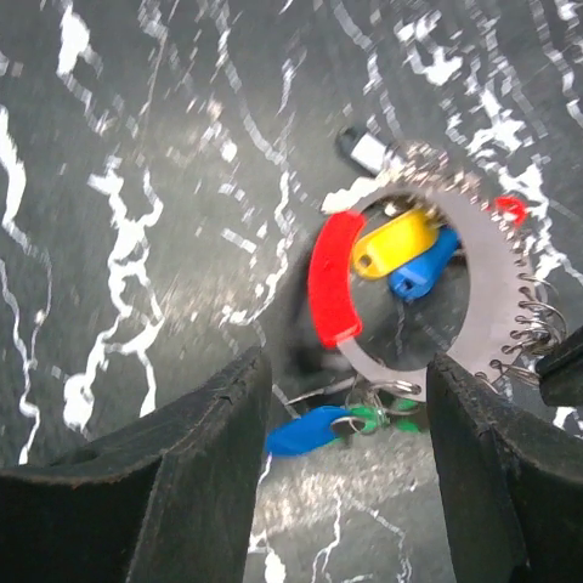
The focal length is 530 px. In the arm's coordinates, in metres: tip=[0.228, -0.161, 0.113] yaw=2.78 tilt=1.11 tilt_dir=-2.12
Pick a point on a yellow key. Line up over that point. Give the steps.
Yellow key: pixel (401, 239)
Going straight down, the gripper lands at: (275, 376)
Error right in the picture ≈ 0.059 m
Error up in the picture ≈ 0.068 m
Picture right, in the arm's axes = (cos(yaw), sin(yaw)) = (cos(2.78), sin(2.78)) = (-0.935, 0.354)
Picture up, in the arm's axes = (-sin(yaw), cos(yaw)) = (-0.354, -0.935)
Move = error right · picture right + error up · picture up = 0.059 · (-0.935, 0.354) + 0.068 · (-0.354, -0.935) = (-0.079, -0.043) m
Goal = tip + move = (0.228, -0.161) + (-0.079, -0.043) = (0.149, -0.204) m
Distance to move = √((-0.079)² + (-0.043)²) = 0.090 m
Lined up already (within 0.02 m)? 0.090 ≥ 0.02, so no
